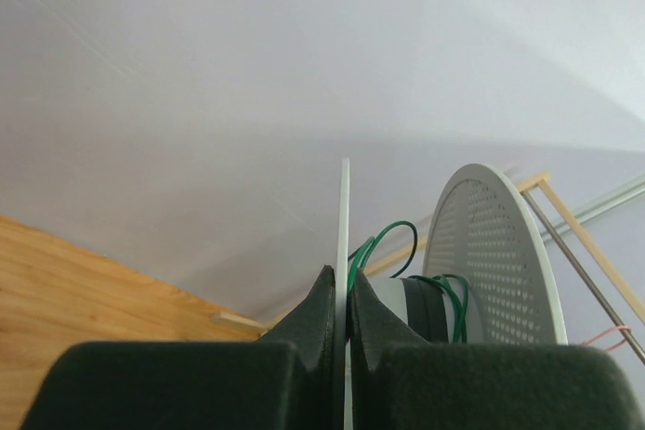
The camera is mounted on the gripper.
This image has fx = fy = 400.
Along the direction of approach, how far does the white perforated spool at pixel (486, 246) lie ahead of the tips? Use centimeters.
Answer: 2.3 centimeters
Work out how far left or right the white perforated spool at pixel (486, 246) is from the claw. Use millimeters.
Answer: 60 millimeters right
